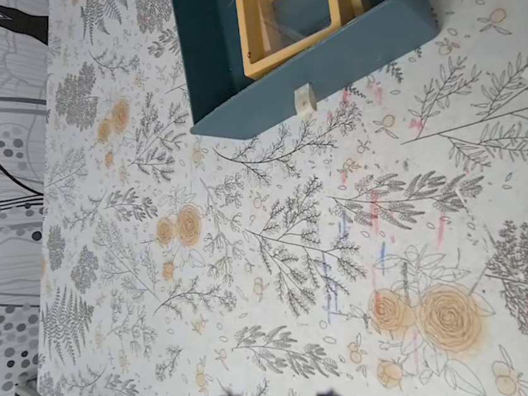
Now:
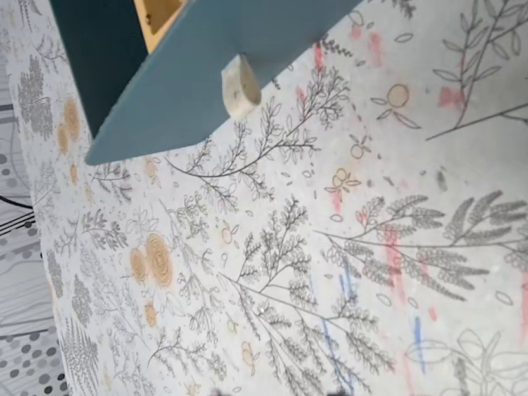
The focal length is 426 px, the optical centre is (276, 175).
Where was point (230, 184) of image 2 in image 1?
[267, 167]
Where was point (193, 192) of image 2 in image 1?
[234, 173]
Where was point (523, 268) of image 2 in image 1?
[441, 209]
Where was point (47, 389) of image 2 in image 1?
[10, 363]
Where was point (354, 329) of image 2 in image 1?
[343, 255]
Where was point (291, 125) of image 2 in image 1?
[320, 132]
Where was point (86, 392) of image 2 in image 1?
[65, 356]
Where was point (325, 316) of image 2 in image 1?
[325, 249]
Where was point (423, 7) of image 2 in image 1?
[406, 79]
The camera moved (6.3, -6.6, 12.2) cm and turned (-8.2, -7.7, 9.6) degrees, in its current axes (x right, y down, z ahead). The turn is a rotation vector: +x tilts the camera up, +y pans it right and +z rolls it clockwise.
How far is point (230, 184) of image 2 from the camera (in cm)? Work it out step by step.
Same point in image 1: (267, 167)
Lens distortion: small
With the camera's turn undone = (267, 167) rotated by (8.2, 7.7, -9.6) degrees = (318, 102)
Parallax in x = 318 - 230 = 88 px
Pixels from centre = 318 - 276 = 42 px
Depth = (focal length * move right - pixels from centre * move ahead) / parallax = (426 * 6.3 - 42 * 12.2) / 88 = (2683.8 - 512.4) / 88 = 2171.4 / 88 = 24.7 cm
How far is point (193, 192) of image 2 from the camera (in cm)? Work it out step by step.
Same point in image 1: (234, 173)
Lens distortion: small
With the camera's turn undone = (234, 173) rotated by (8.2, 7.7, -9.6) degrees = (286, 114)
Parallax in x = 286 - 193 = 93 px
Pixels from centre = 286 - 276 = 10 px
Depth = (focal length * move right - pixels from centre * move ahead) / parallax = (426 * 6.3 - 10 * 12.2) / 93 = (2683.8 - 122) / 93 = 2561.8 / 93 = 27.5 cm
